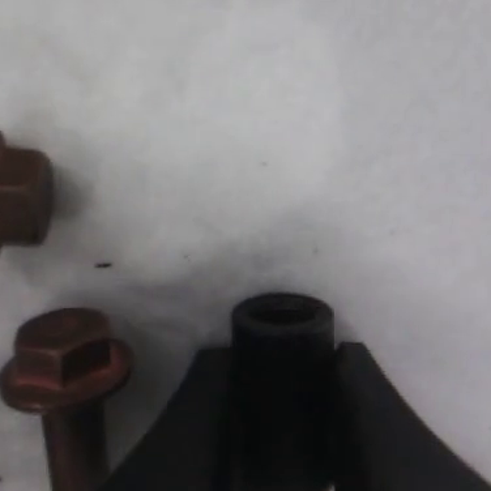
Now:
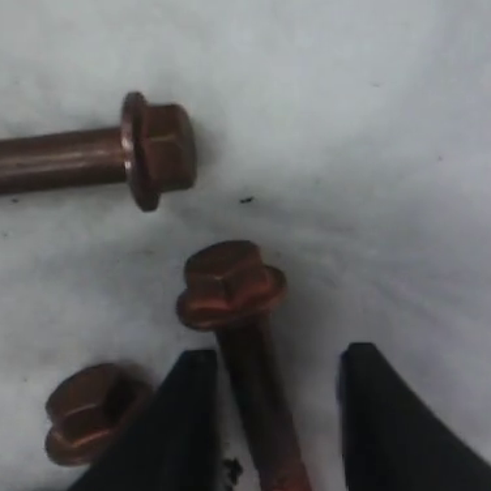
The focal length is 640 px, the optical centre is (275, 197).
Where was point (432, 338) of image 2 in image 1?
hidden
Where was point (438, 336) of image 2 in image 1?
hidden
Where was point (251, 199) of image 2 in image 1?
[108, 264]
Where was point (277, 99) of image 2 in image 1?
[156, 162]
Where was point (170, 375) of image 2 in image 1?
on the gripper
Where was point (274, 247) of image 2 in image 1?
[126, 320]
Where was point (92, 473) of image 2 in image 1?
on the gripper
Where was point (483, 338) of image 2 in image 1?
hidden
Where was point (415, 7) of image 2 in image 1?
[316, 94]
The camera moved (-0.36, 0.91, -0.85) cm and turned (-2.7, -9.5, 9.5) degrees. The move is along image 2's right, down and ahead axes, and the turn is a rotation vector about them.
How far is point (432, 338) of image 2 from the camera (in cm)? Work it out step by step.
In image 1: hidden, so can't triangulate
Depth ≈ 13.8 cm
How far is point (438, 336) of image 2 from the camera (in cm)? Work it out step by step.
In image 1: hidden, so can't triangulate
Depth ≈ 13.8 cm
